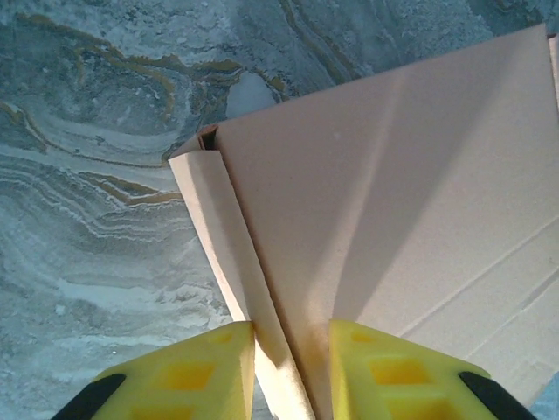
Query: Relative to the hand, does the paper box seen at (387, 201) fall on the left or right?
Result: right
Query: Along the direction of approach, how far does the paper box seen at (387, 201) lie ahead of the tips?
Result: 2.4 cm
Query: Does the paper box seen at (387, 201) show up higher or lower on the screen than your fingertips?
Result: higher
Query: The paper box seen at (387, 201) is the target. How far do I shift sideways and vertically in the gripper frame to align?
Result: 2.9 cm right, 3.1 cm up
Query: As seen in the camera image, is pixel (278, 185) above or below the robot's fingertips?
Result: above
